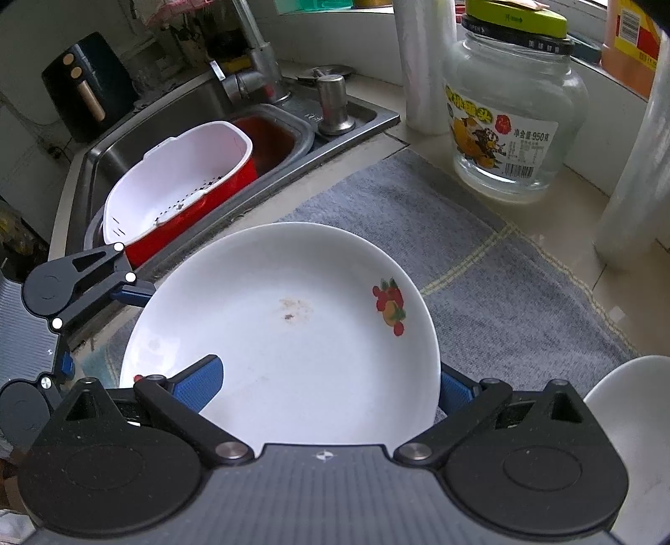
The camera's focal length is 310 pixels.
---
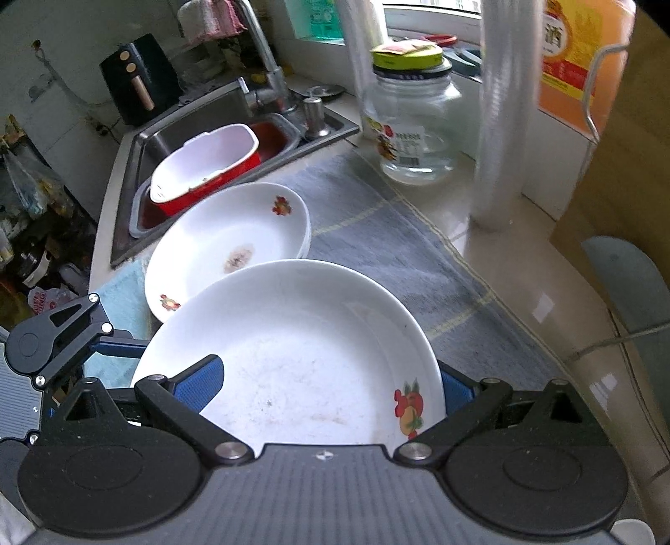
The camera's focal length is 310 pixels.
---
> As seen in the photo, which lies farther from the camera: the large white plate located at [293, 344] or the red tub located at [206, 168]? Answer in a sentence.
The red tub is the farther one.
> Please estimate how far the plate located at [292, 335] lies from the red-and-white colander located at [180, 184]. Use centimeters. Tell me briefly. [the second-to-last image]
Straight line: 35.3 centimetres.
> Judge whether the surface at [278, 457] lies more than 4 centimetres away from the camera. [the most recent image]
Yep.
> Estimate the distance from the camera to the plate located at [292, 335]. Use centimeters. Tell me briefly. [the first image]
17.2 centimetres or so.
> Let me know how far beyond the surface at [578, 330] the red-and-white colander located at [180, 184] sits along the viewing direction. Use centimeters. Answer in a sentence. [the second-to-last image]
The red-and-white colander located at [180, 184] is 26.5 centimetres farther back.
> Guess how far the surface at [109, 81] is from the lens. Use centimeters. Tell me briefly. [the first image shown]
About 54.9 centimetres.
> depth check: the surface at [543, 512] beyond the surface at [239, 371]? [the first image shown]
Nope.
